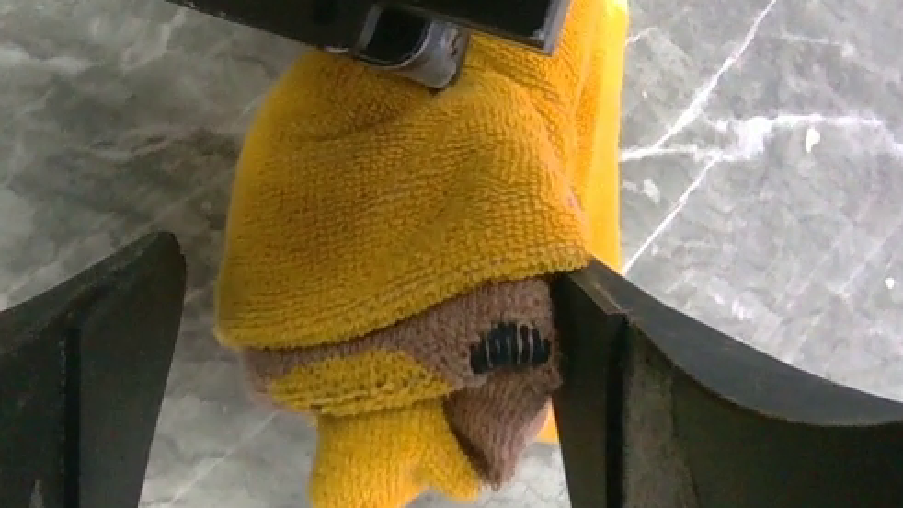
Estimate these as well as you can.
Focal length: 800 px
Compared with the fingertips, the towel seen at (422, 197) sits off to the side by 1.1 centimeters to the right.
